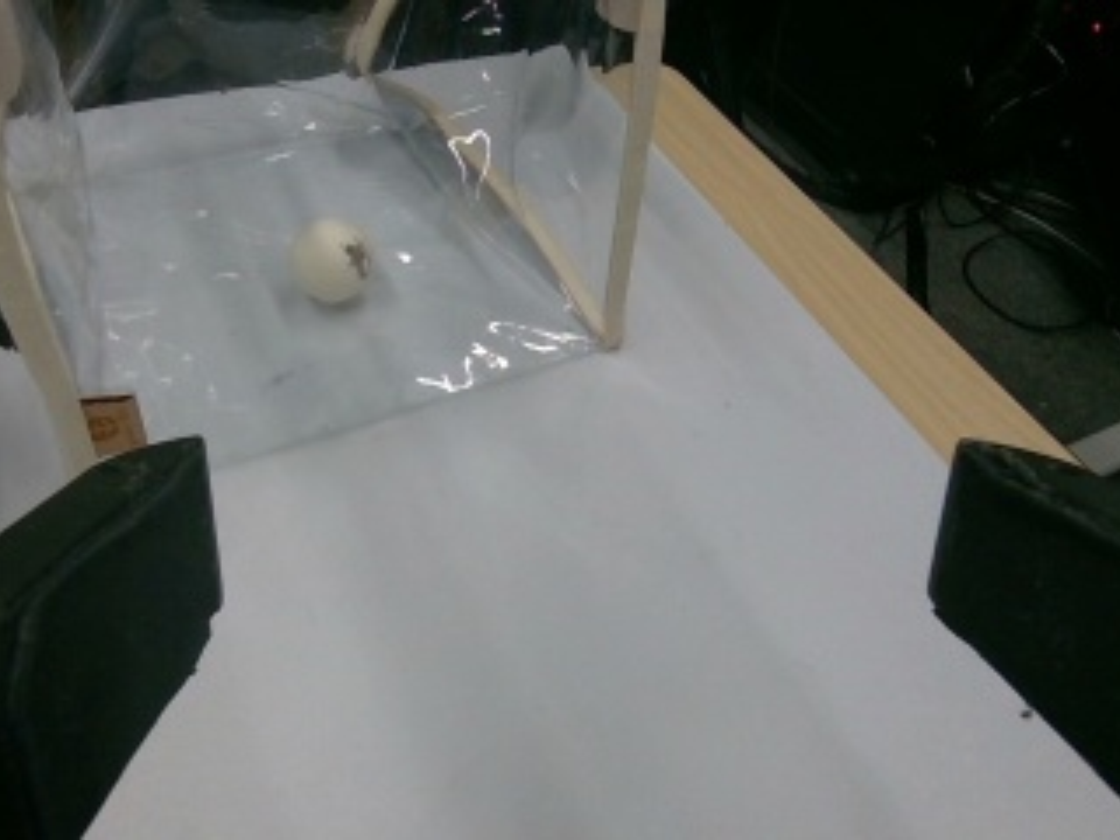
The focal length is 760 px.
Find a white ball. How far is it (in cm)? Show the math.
Location: (334, 253)
Edges: (330, 222), (330, 302)
Apparent size = 302 - 222 = 80 px
Physical size ~ 3.8 cm
Distance from the camera = focal length * physical size / apparent size = 760 * 3.8 / 80 = 36.1 cm
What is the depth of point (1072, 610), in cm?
7.1
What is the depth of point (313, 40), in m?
0.426
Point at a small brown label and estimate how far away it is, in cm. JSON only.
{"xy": [117, 425], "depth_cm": 26.8}
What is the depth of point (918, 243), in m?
1.491
